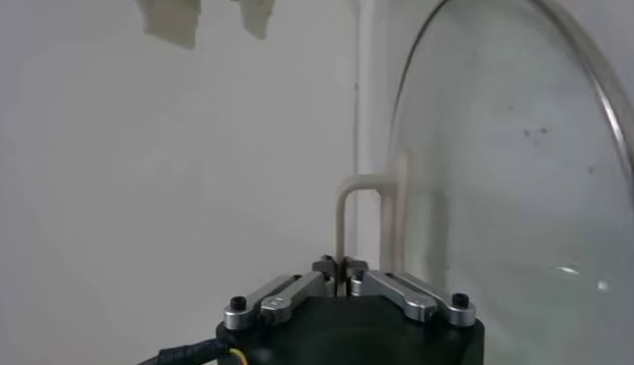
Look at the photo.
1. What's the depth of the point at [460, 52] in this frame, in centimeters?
I'd estimate 19.0 cm.
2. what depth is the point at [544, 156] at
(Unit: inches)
Maybe 5.0 in.
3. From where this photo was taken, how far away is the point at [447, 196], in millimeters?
I'd say 214 mm.
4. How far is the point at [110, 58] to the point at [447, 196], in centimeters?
Around 58.4 cm, point to point.
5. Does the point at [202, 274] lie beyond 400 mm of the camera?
Yes.
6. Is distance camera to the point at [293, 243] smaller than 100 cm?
Yes.
